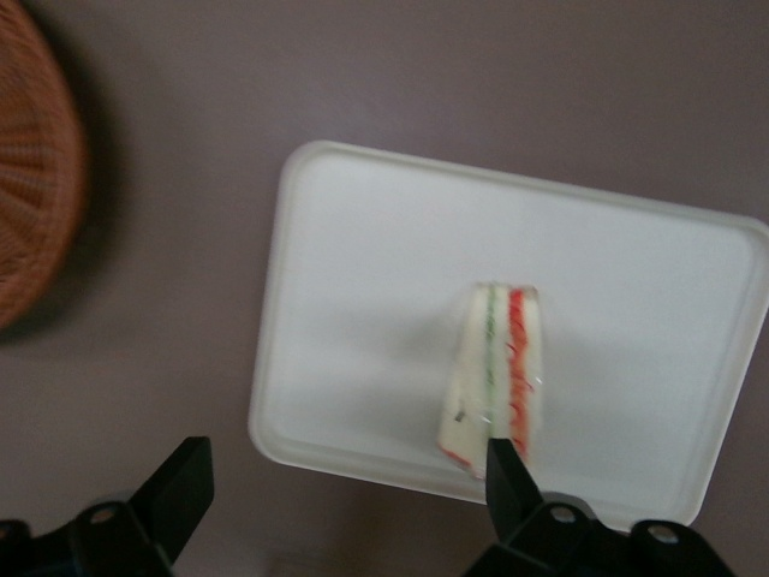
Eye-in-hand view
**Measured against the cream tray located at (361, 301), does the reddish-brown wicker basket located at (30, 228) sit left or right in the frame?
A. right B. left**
B

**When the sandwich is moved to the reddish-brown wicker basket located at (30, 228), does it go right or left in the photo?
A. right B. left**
B

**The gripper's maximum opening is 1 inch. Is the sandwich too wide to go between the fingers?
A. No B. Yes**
B

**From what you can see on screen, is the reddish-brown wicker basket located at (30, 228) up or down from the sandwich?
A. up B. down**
A

